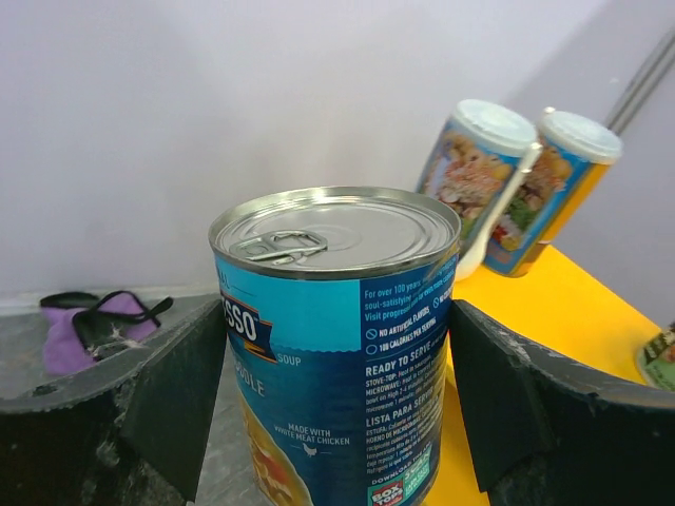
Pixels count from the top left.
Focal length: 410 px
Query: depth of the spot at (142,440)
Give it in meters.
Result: 0.078 m.
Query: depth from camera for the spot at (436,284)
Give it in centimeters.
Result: 12.0 cm.
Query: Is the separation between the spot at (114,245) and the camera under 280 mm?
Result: No.
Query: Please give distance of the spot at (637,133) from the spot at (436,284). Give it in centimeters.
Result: 91.0 cm.
